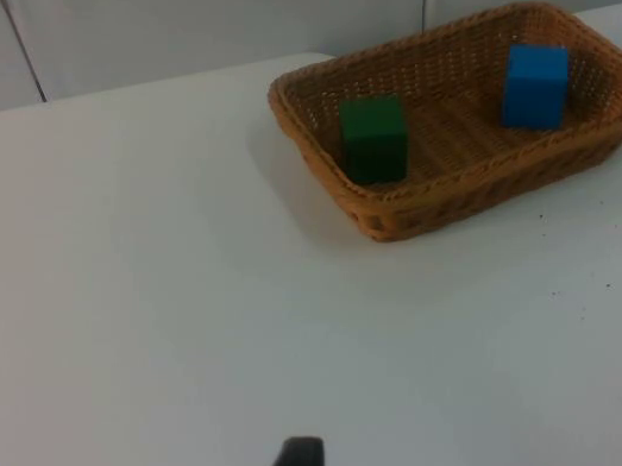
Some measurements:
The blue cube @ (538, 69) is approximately 5.0 cm in width.
